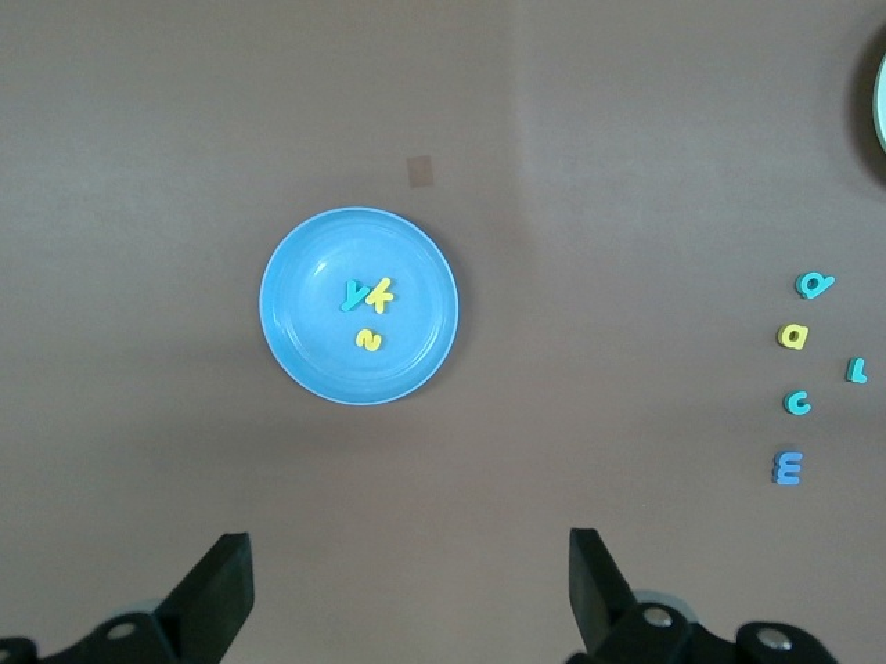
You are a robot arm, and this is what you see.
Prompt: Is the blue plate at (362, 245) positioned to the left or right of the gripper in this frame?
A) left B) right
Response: A)

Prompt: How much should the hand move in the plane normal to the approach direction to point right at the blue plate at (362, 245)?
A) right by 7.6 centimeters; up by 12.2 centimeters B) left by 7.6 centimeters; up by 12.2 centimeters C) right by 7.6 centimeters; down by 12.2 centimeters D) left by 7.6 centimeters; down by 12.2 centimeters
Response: B)

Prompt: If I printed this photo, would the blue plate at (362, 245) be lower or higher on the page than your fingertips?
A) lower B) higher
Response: B)

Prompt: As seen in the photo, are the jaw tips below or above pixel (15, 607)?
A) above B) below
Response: A)

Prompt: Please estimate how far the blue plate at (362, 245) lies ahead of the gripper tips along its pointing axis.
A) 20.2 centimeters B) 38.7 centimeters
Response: B)

